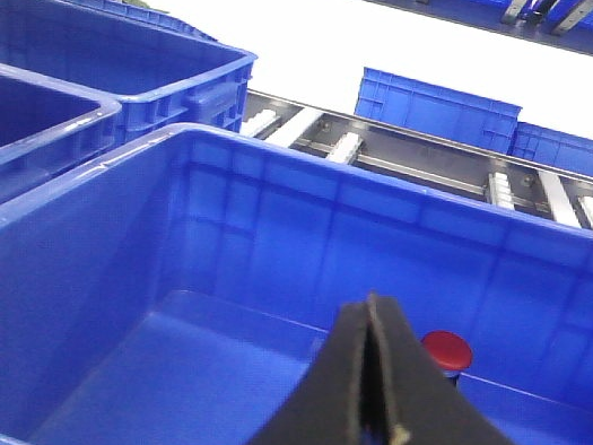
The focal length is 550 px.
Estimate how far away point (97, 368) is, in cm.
40.8
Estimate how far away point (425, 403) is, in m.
0.08
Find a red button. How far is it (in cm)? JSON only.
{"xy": [450, 350], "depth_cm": 40.6}
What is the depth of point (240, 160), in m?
0.46
